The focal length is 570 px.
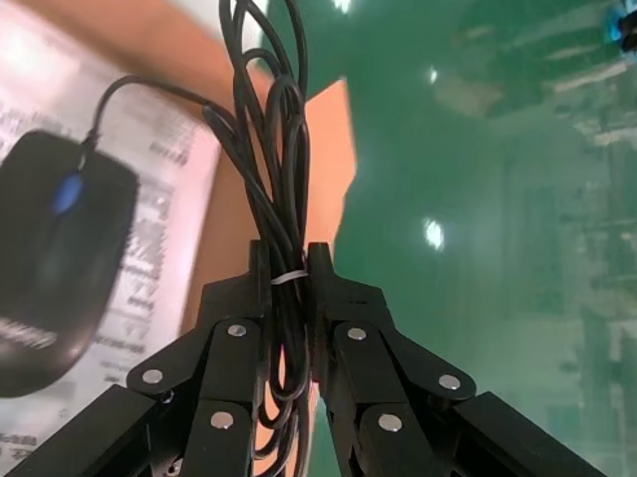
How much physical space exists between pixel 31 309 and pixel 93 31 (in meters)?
0.136

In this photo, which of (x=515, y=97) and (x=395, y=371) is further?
(x=515, y=97)

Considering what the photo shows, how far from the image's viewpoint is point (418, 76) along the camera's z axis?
6.168 feet

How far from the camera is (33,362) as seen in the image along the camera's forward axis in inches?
8.80

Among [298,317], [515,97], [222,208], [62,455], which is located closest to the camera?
[62,455]

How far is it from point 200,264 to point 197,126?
76mm

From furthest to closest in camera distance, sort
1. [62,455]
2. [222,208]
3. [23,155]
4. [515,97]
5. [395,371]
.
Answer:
[515,97] > [222,208] > [23,155] > [395,371] > [62,455]

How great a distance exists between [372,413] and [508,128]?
2.329m

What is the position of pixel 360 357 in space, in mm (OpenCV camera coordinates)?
(8, 22, 106)

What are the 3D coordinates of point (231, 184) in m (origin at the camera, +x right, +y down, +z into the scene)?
(-0.050, -0.031, 0.315)

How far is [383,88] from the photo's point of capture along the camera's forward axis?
173.1 cm

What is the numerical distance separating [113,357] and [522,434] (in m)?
0.205

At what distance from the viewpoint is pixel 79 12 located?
0.837ft

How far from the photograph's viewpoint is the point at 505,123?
7.406ft

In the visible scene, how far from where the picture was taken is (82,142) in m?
0.256

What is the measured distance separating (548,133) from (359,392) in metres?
2.654

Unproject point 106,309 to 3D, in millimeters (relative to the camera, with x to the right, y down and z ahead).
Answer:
(-98, 33, 252)

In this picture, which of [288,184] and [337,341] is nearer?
[337,341]

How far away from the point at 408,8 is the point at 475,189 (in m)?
0.643

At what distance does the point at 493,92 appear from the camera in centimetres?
223.1

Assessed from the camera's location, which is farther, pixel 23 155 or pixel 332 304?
pixel 23 155

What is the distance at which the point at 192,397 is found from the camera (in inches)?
3.94

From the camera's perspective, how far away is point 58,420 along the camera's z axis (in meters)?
0.228
